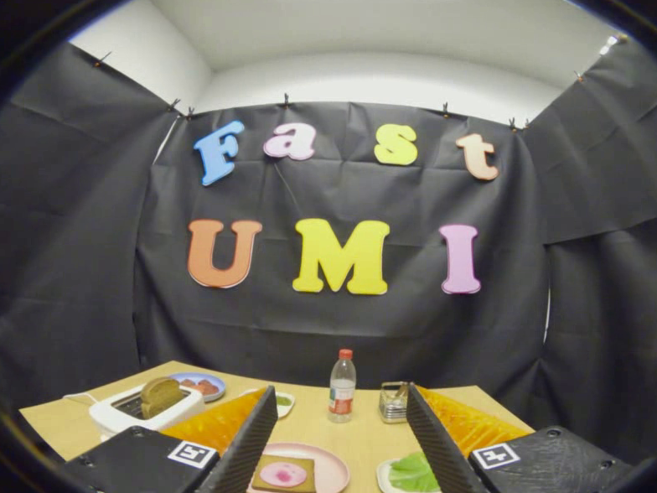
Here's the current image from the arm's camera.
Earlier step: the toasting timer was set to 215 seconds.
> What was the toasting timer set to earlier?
215 seconds
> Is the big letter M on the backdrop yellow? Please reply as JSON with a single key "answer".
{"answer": "yes"}
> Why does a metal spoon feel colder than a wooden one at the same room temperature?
Metal conducts heat away from your hand faster than wood does.
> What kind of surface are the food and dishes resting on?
They are on a light wood-coloured table.
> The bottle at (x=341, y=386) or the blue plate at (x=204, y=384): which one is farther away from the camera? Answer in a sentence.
When the bottle at (x=341, y=386) and the blue plate at (x=204, y=384) are compared by camera distance, the farther is the blue plate.
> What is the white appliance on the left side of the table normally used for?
Toasting bread
